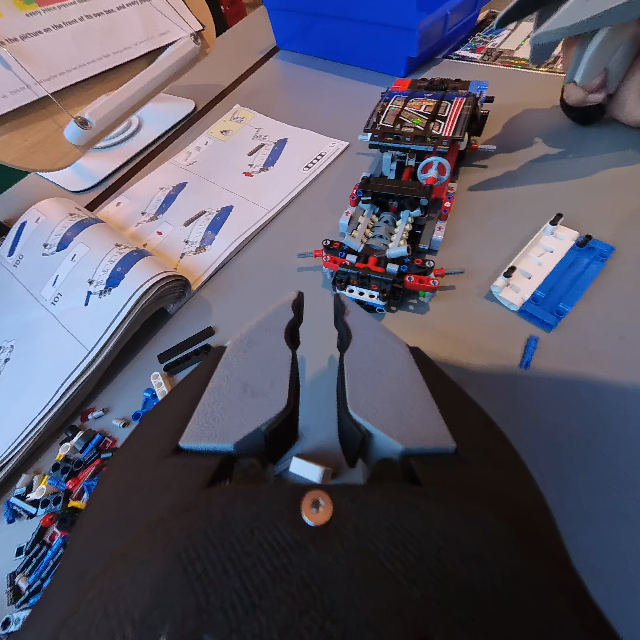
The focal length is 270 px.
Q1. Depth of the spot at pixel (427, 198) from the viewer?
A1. 7.5 inches

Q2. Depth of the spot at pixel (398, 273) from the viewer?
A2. 7.9 inches

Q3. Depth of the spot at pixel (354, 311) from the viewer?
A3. 4.5 inches

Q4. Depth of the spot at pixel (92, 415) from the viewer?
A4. 7.8 inches

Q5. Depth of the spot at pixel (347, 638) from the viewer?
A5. 1.4 inches

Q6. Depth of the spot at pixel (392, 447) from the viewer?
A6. 2.5 inches

